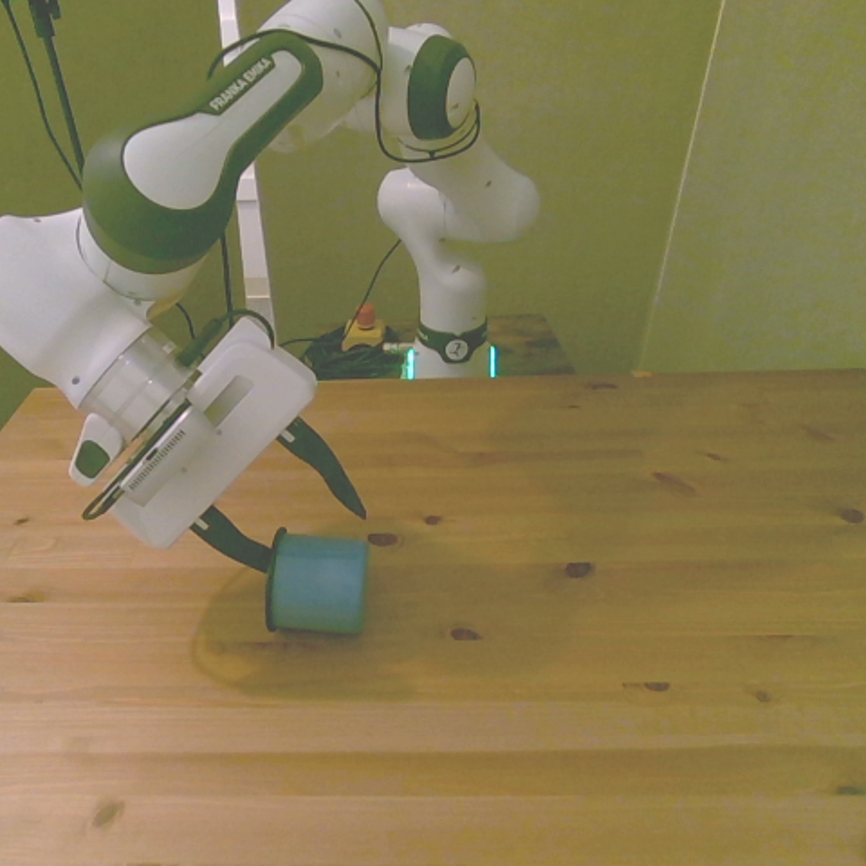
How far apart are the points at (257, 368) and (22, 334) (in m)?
0.165
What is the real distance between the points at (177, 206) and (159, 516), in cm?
24.7
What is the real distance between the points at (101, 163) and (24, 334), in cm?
13.1
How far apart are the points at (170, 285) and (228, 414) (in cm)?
10.6
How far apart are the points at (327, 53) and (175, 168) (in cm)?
26.7
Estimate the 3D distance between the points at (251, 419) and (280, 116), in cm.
23.7
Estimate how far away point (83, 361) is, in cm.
50.6
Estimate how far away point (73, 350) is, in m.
0.504
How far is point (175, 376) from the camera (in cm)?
52.5
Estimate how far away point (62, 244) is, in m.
0.529
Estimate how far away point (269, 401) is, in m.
0.532
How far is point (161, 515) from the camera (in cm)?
57.4
